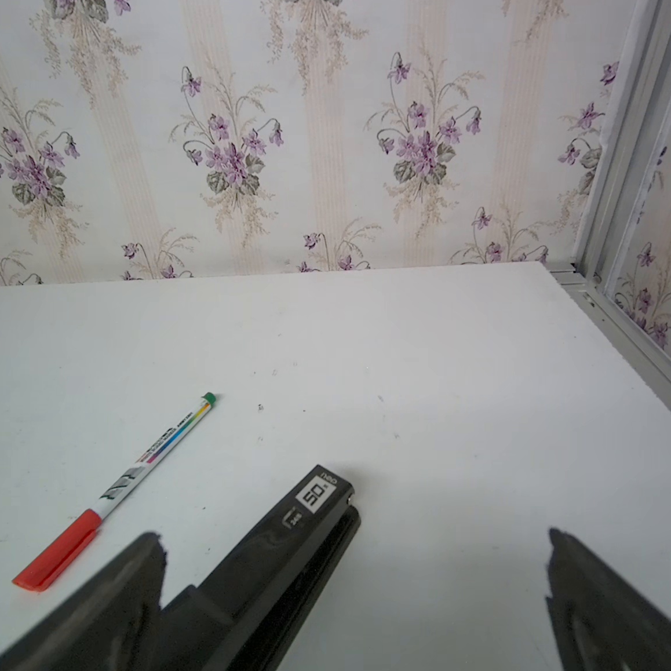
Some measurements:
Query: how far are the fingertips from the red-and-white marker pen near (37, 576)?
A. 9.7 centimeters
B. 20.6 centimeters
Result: B
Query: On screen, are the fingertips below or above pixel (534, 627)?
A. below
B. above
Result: B
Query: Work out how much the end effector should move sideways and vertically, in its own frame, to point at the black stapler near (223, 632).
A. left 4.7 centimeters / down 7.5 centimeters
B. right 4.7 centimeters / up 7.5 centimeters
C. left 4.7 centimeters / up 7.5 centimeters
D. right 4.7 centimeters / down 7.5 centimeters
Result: A
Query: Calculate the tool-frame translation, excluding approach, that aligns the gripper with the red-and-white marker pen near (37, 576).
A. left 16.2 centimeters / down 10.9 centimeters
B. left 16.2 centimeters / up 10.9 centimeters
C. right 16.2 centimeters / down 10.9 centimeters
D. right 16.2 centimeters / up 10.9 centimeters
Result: A
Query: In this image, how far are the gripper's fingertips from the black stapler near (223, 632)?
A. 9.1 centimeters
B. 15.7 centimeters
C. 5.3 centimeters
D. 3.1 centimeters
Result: A
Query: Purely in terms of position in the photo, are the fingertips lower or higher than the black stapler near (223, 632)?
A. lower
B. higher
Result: B
